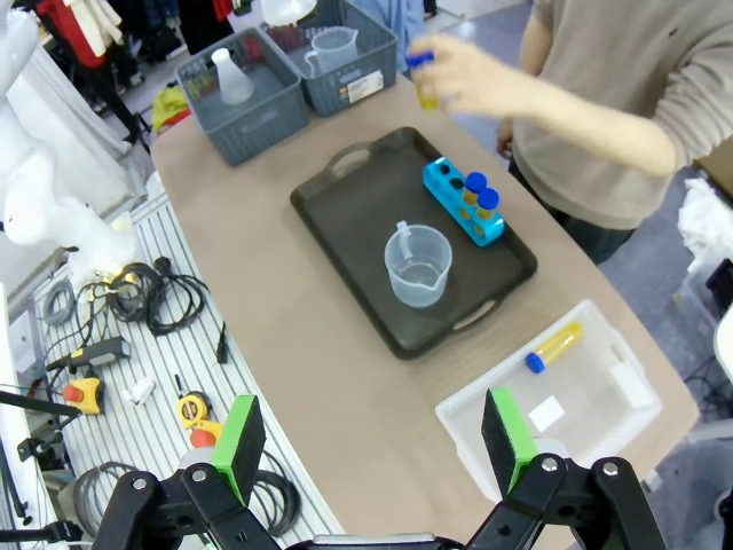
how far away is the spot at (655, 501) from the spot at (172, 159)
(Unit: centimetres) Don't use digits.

two hundred centimetres

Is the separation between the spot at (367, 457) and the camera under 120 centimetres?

yes

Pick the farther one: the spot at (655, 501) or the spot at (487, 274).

the spot at (655, 501)

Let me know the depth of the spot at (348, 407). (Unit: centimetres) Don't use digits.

sixty-three centimetres

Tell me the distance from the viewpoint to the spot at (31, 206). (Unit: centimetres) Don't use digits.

sixty centimetres

